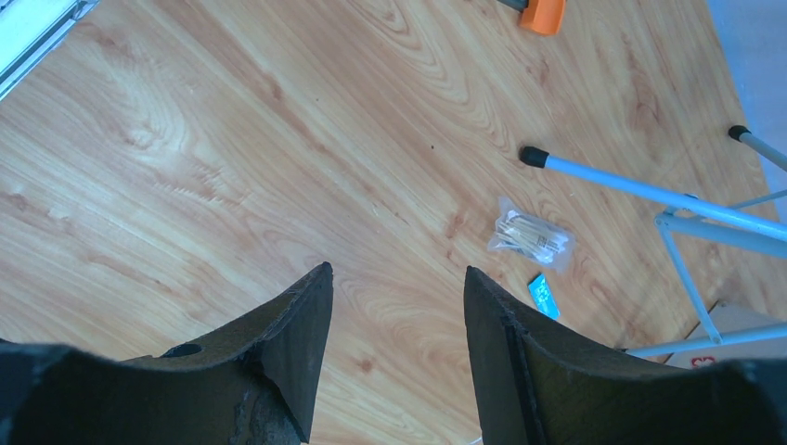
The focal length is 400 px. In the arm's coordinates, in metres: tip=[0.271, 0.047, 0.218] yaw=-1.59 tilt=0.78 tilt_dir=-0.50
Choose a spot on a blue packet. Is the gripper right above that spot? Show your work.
Blue packet: at (539, 287)
Going straight down, the gripper lands at: (294, 195)
Gap right in the image: about 0.282 m
Gap up in the image: about -0.126 m
Image right, in the arm's axes = (cos(yaw), sin(yaw)) = (cos(-1.59), sin(-1.59)) = (-0.019, -1.000)
Image up, in the arm's axes = (-sin(yaw), cos(yaw)) = (1.000, -0.019)
Move = gap right * image right + gap up * image up = 0.282 * (-0.019, -1.000) + (-0.126) * (1.000, -0.019) = (-0.131, -0.280) m
New position = tip + move = (0.271, 0.047) + (-0.131, -0.280) = (0.140, -0.233) m
Distance to move = sqrt((-0.131)^2 + (-0.280)^2) = 0.309 m
Lined up (within 0.02 m)? 0.309 >= 0.02, so no
